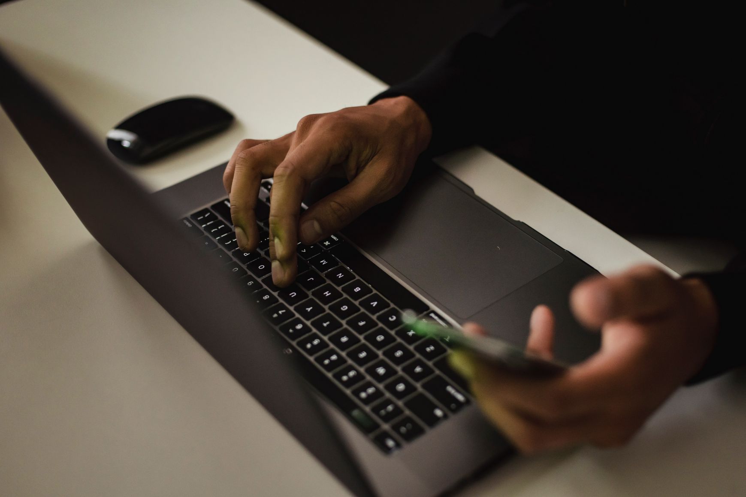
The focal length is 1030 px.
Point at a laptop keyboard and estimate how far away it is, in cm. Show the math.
Position in the image: (345, 329)
Edge pixels: (210, 206), (445, 419)
Size in the image = √((445 − 210)² + (419 − 206)²) = 317 px
Real size ≈ 22.8 cm
Depth = focal length × real size / size in the image = 1030 × 22.8 / 317 = 74.1 cm
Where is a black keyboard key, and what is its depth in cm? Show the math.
Position in the image: (378, 278)
Edge pixels: (336, 246), (423, 312)
Size in the image = √((423 − 336)² + (312 − 246)²) = 109 px
Real size ≈ 8.4 cm
Depth = focal length × real size / size in the image = 1030 × 8.4 / 109 = 79.4 cm
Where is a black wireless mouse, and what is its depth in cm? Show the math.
Position in the image: (165, 128)
Edge pixels: (109, 146), (227, 110)
Size in the image = √((227 − 109)² + (146 − 110)²) = 123 px
Real size ≈ 11.4 cm
Depth = focal length × real size / size in the image = 1030 × 11.4 / 123 = 95.5 cm
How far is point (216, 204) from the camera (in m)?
0.87
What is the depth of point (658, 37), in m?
1.01
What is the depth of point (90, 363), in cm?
75.8
